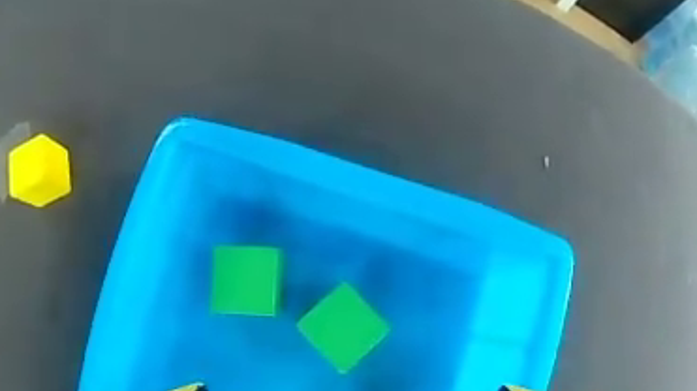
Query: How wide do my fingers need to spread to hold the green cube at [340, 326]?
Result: ~2.8 cm.
